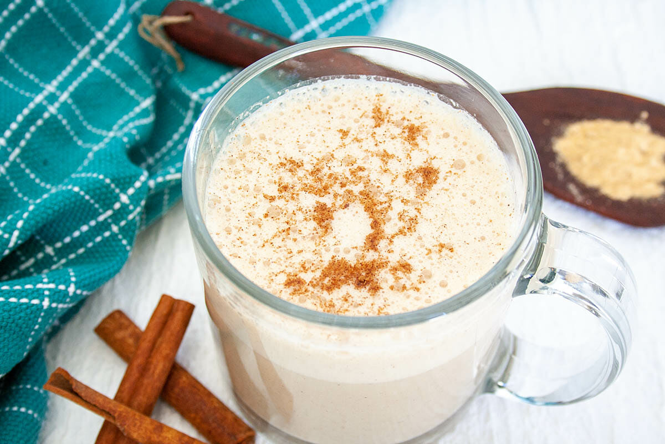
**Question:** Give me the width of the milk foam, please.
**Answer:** 8.0 cm

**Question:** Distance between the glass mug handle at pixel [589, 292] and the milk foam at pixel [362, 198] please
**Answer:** 6.3 cm

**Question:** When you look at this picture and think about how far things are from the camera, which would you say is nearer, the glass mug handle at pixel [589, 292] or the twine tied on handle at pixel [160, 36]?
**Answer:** the glass mug handle

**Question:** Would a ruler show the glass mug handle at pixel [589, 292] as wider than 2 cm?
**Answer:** yes

